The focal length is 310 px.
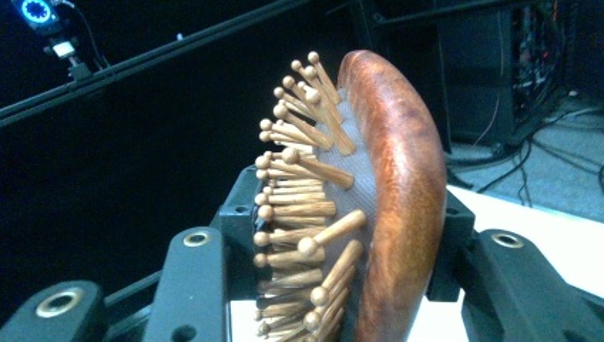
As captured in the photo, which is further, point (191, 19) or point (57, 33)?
point (191, 19)

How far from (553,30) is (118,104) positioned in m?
1.953

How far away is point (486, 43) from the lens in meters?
1.292

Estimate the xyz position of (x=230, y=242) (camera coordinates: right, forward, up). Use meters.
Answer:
(-0.018, 0.079, -0.018)

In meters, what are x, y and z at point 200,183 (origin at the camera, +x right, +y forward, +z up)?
(-0.370, 1.131, -0.046)

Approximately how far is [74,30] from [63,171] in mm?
398

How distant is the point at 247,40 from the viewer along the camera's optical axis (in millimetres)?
1083

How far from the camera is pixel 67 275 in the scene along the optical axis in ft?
3.171

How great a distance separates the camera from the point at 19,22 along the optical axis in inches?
30.45

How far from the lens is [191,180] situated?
3.650 ft

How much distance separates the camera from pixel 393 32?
127.9 centimetres

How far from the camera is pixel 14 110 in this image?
0.789 metres

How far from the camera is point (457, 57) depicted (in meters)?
1.398

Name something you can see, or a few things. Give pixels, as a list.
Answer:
- brush (392,200)

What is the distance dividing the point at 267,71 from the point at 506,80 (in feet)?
3.384

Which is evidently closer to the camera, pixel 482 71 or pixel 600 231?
pixel 600 231

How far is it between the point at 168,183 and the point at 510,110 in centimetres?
147.3

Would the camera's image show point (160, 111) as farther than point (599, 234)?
Yes
